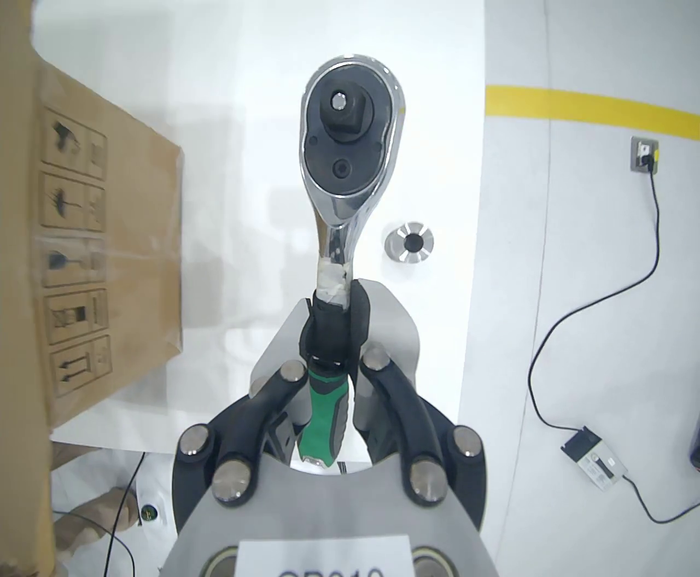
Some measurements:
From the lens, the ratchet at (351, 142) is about 7.6 centimetres away.
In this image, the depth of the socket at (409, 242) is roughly 24.4 centimetres.
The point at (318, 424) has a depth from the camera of 12.6 centimetres.
